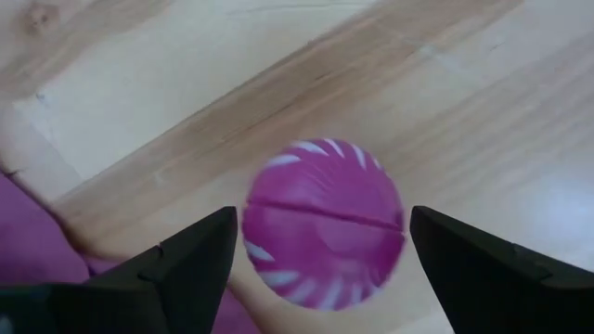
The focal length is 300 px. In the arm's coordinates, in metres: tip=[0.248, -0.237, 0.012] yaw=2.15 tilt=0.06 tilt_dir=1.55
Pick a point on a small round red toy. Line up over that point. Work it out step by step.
Small round red toy: pixel (322, 227)
Where the gripper would land: (327, 222)
Error right in the image ≈ -0.005 m
Error up in the image ≈ 0.011 m
Image right, in the arm's axes = (cos(yaw), sin(yaw)) = (cos(2.15), sin(2.15)) = (-0.547, 0.837)
Image up, in the arm's axes = (-sin(yaw), cos(yaw)) = (-0.837, -0.547)
Move = error right × image right + error up × image up = -0.005 × (-0.547, 0.837) + 0.011 × (-0.837, -0.547) = (-0.006, -0.010) m
New position = tip + move = (0.248, -0.237) + (-0.006, -0.010) = (0.242, -0.247) m
Length of the move = √((-0.006)² + (-0.010)²) = 0.012 m
Lined up to begin with (within 0.02 m)? 0.012 < 0.02, so yes
